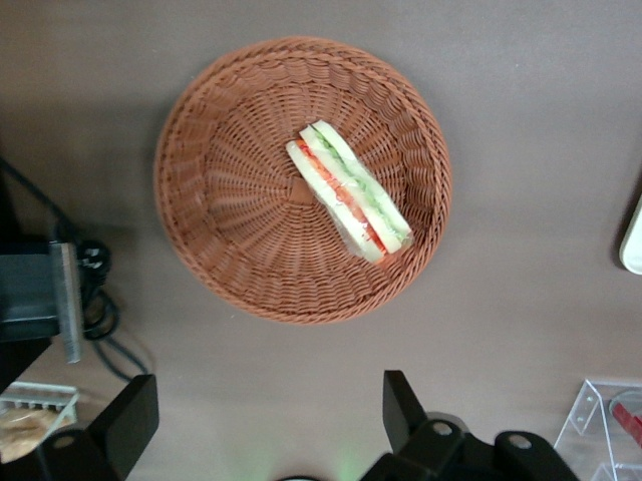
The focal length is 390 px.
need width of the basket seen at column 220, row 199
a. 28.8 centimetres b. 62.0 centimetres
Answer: a
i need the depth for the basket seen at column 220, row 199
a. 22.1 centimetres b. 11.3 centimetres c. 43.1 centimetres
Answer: c
